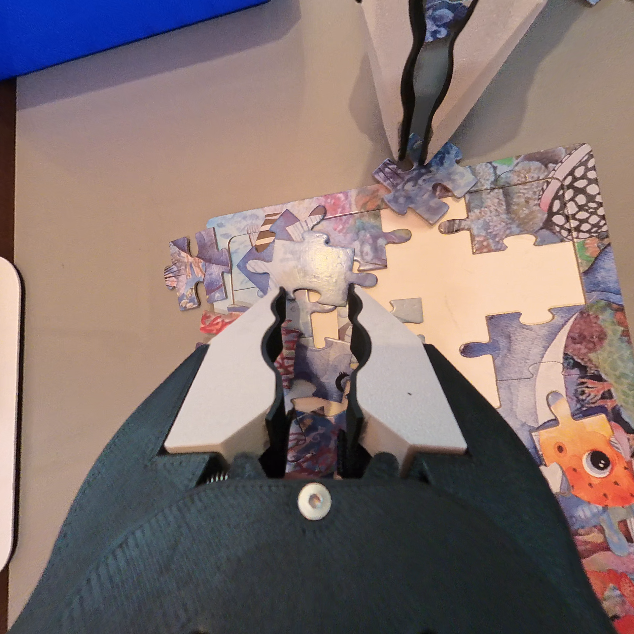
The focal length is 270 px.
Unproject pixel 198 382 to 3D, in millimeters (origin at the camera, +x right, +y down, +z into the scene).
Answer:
(-35, 19, 79)

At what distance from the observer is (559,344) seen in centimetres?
13.5

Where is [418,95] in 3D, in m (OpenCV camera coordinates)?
(0.059, -0.128, 0.154)

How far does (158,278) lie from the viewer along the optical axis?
17.6 cm

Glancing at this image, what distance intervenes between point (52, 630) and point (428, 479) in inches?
2.51

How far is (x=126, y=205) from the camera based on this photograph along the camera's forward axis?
0.184 metres

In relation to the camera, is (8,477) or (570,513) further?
(8,477)

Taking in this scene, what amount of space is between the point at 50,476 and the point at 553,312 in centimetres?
32.4

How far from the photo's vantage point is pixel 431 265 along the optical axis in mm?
147

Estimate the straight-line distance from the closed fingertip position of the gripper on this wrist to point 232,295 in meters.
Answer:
0.055

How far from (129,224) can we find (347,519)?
0.214m

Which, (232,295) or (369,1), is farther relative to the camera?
(232,295)

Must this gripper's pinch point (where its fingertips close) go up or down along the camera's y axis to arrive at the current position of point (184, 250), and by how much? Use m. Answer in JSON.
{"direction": "up", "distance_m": 0.028}

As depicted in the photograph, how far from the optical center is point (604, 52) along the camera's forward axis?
0.139 meters

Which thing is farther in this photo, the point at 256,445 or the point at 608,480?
the point at 608,480

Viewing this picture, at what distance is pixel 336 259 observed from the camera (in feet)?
0.514

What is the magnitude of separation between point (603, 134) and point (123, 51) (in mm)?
308

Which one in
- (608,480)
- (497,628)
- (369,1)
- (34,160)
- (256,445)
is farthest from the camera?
(34,160)

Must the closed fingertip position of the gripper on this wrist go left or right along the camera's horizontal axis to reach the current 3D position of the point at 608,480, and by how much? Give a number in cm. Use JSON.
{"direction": "right", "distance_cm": 14.0}

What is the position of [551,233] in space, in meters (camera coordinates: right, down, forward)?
(0.122, -0.044, 0.138)

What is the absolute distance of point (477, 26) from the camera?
0.093m

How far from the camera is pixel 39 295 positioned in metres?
0.191

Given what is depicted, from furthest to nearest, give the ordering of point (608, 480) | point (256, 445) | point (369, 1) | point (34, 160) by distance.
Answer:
1. point (34, 160)
2. point (608, 480)
3. point (369, 1)
4. point (256, 445)

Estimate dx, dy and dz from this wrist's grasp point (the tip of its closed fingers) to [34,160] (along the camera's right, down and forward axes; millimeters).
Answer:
(-212, -102, 48)

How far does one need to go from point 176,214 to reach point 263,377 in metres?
0.150

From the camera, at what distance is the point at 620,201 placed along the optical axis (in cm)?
13.4

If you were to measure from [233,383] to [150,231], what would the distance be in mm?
155
